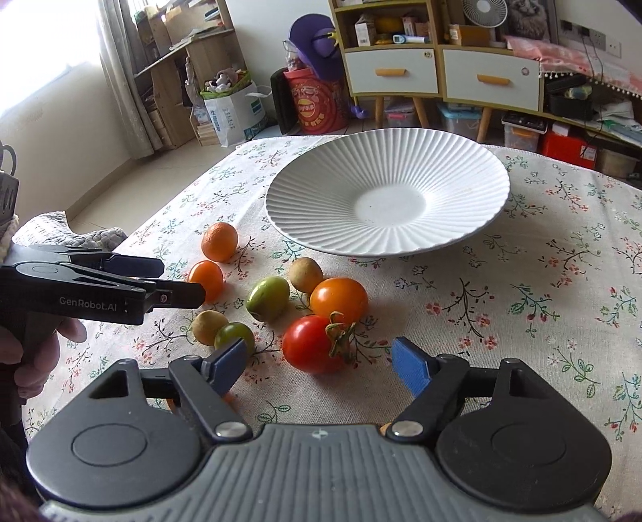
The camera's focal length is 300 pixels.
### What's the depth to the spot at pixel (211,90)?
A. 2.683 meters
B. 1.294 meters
B

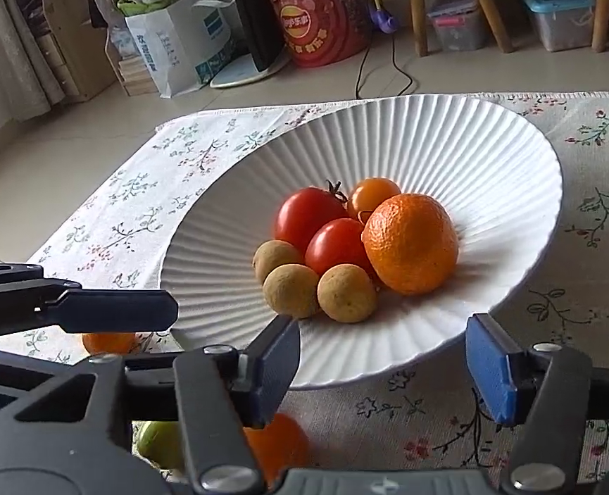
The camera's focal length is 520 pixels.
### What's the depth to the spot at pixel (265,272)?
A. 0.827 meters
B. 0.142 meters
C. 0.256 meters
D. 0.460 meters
C

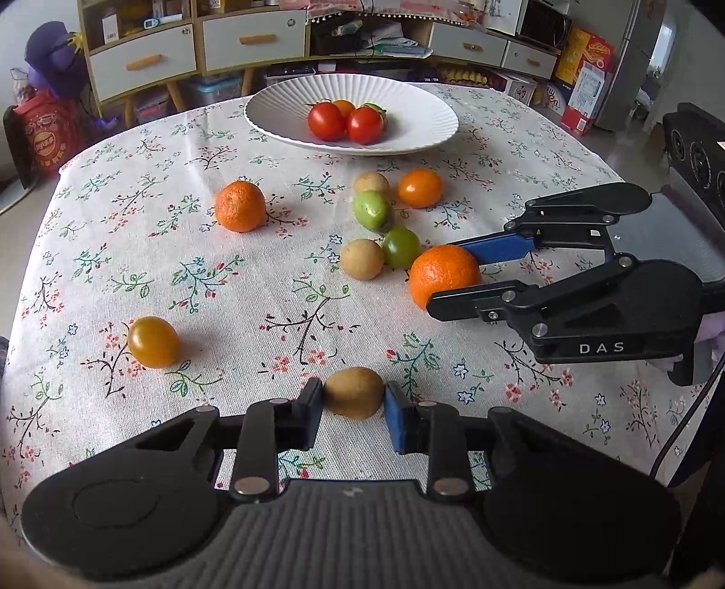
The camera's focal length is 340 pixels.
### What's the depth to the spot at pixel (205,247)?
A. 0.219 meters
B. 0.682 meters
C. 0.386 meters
A

